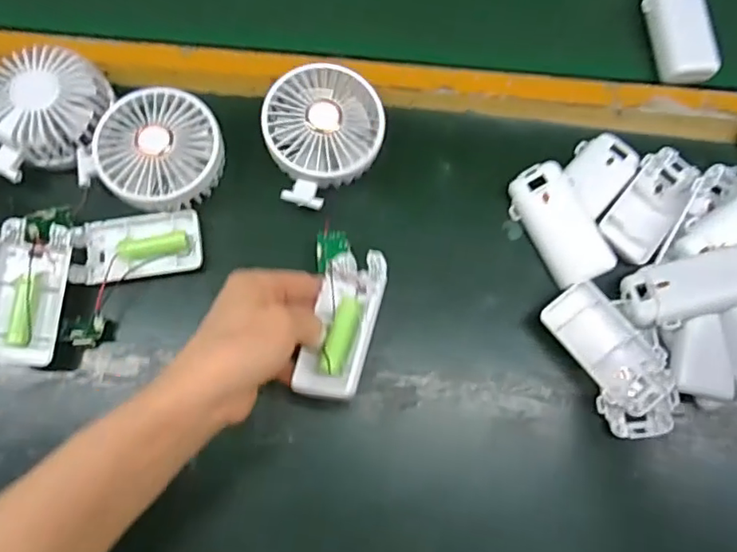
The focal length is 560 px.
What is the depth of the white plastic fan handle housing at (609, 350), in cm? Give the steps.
Edge pixels: (572, 285), (666, 434)
Actual span ≈ 12.4 cm
Span in pixels = √((666 - 572)² + (434 - 285)²) = 176 px
Distance from the camera = focal length · actual span / span in pixels = 560 · 12.4 / 176 = 39.5 cm
